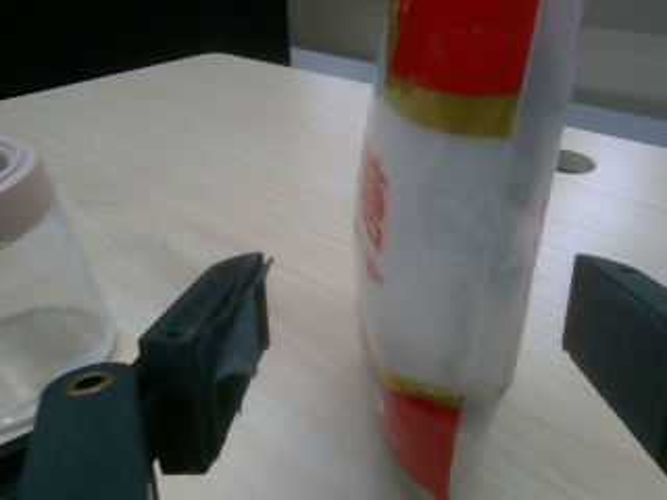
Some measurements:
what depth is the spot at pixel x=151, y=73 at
622 millimeters
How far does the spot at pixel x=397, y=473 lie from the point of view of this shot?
163 millimeters
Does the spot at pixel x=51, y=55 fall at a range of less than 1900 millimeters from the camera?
Yes
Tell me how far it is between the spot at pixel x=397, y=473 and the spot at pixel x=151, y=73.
616 millimeters
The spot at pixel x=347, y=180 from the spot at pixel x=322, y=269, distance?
111 millimeters
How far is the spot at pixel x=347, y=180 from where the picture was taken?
352 millimeters
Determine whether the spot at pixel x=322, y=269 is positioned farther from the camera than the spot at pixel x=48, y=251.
Yes
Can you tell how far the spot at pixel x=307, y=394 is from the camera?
194 millimeters
